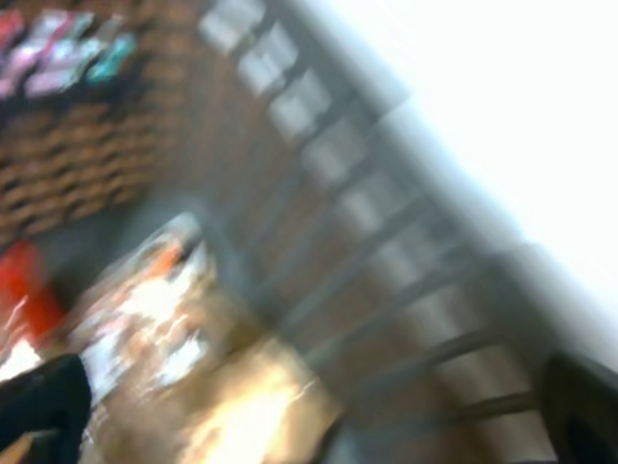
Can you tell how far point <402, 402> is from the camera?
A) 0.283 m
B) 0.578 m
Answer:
A)
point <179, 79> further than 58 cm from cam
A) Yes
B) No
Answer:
B)
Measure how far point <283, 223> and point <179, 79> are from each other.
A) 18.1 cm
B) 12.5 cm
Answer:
B)
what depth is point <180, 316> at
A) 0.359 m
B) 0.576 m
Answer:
A)
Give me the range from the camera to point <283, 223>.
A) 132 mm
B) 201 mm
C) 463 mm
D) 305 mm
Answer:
D)
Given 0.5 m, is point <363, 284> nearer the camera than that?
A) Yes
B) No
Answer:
A)
